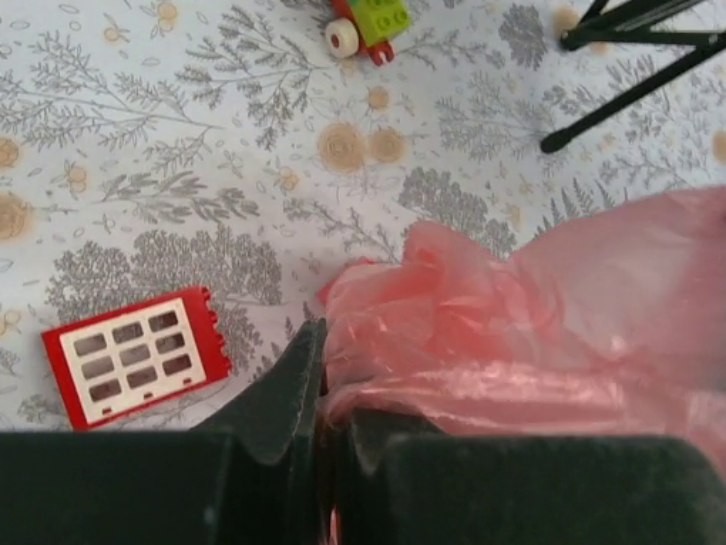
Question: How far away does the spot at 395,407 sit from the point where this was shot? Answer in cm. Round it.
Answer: Depth: 9 cm.

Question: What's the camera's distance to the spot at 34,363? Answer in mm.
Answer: Close to 333 mm.

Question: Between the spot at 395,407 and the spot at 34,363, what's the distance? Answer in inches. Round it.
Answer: I'd say 13 in.

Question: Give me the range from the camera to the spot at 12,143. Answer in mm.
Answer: Depth: 331 mm.

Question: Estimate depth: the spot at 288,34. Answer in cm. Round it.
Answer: Maybe 42 cm.

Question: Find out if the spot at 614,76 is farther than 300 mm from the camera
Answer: Yes

